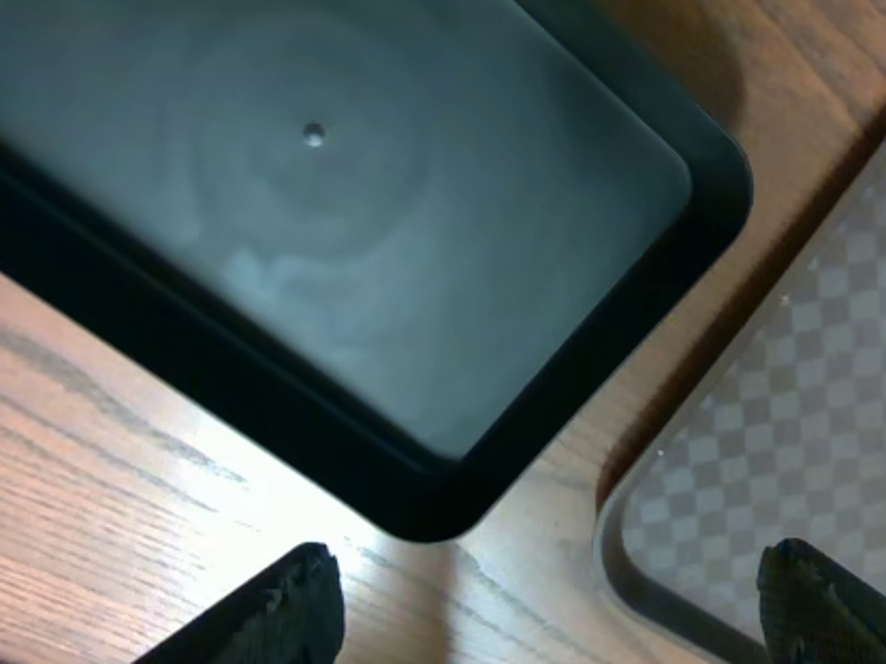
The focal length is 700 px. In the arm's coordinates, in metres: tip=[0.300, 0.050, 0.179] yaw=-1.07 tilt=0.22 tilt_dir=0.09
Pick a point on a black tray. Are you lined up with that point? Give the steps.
Black tray: at (419, 481)
Going straight down, the gripper lands at: (501, 300)
Error right in the image ≈ -0.035 m
Error up in the image ≈ -0.077 m
Image right, in the arm's axes = (cos(yaw), sin(yaw)) = (cos(-1.07), sin(-1.07)) = (0.480, -0.877)
Image up, in the arm's axes = (-sin(yaw), cos(yaw)) = (0.877, 0.480)
Move = error right × image right + error up × image up = -0.035 × (0.480, -0.877) + (-0.077) × (0.877, 0.480) = (-0.084, -0.006) m
New position = tip + move = (0.300, 0.050) + (-0.084, -0.006) = (0.216, 0.044) m
Distance to move = √((-0.084)² + (-0.006)²) = 0.084 m
Lined up (within 0.02 m)? 0.084 ≥ 0.02, so no
